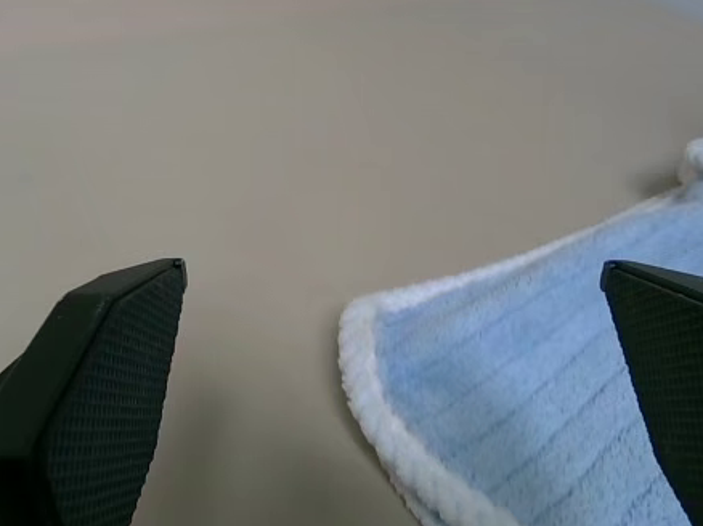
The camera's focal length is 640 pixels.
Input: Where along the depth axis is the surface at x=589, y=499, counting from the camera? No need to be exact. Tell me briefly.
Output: The surface at x=589, y=499 has a depth from the camera of 6 in.
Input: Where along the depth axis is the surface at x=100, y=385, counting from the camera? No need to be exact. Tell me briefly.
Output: The surface at x=100, y=385 has a depth from the camera of 3 in.
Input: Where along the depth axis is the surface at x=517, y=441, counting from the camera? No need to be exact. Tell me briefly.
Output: The surface at x=517, y=441 has a depth from the camera of 6 in.
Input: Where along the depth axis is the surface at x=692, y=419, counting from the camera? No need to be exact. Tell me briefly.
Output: The surface at x=692, y=419 has a depth from the camera of 3 in.
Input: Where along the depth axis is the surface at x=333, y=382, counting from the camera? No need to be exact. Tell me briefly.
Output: The surface at x=333, y=382 has a depth from the camera of 7 in.
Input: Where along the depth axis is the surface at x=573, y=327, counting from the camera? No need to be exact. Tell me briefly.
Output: The surface at x=573, y=327 has a depth from the camera of 7 in.
